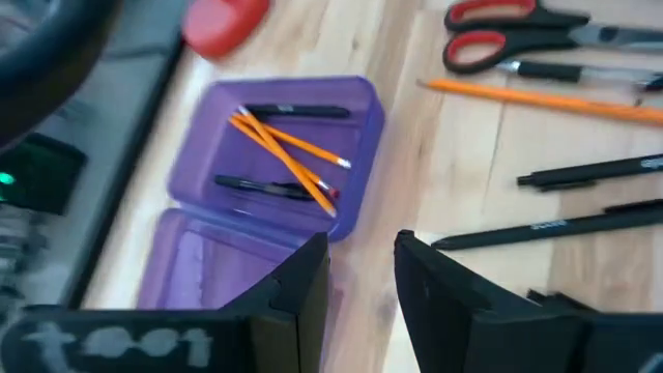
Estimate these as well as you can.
Query: If this photo were mirrored left to right, would the part of the purple case at [226, 237] end up on the left half?
A. yes
B. no
Result: B
Query: Which side edge, left or right, would the black pen at [638, 213] leave the frame through if it took the longest horizontal path out?
A. left
B. right
Result: A
Query: If the black pen at [638, 213] were knocked straight sideways toward the closer of the photo's left and right edges, which edge would it head for, left or right?
A. left
B. right
Result: B
Query: If the gripper's shell got scuffed by the orange pencil at [613, 110], which side, left or right in the camera's view, would the scuff most likely be on?
A. right
B. left
Result: A
Query: Sorting the black pen at [638, 213] and the orange pencil at [613, 110] by pixel row counted from the top, largest first, which ends up first in the list: the black pen at [638, 213] or the orange pencil at [613, 110]?
A. the black pen
B. the orange pencil
Result: A
